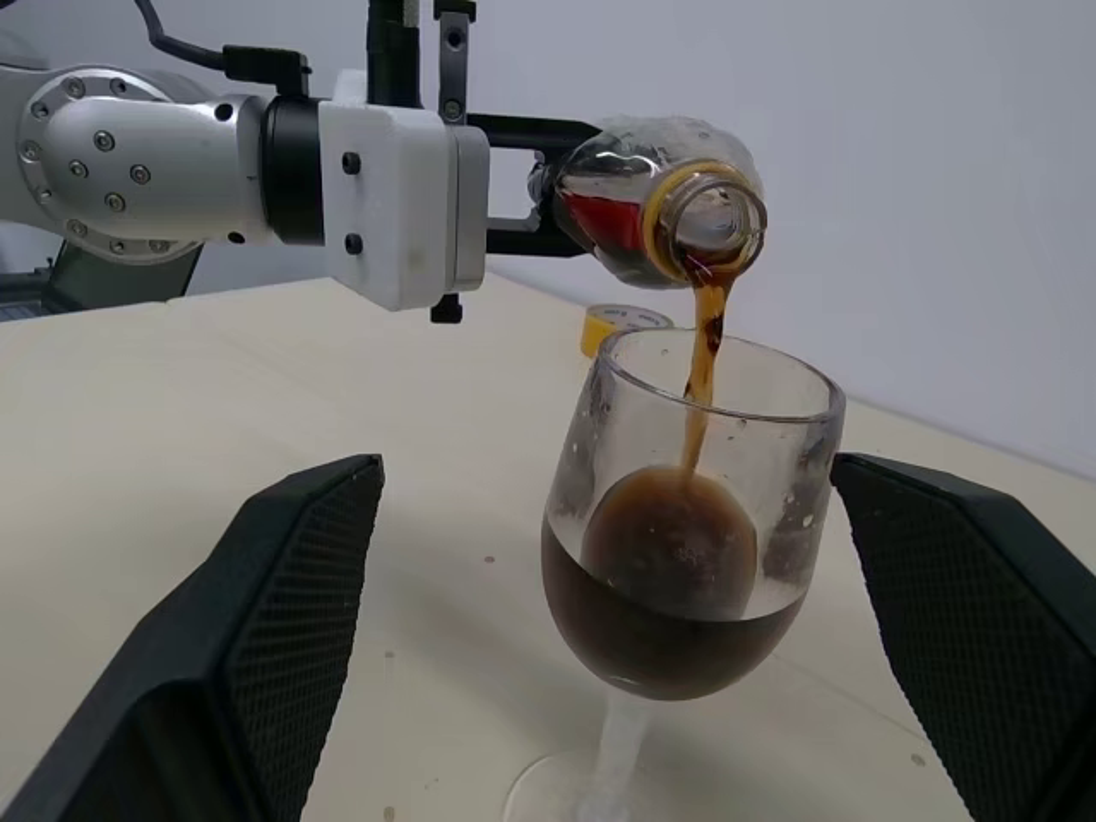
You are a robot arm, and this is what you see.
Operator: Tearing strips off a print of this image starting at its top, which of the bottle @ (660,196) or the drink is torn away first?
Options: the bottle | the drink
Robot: the bottle
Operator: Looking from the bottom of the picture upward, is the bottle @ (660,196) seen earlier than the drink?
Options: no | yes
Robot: no
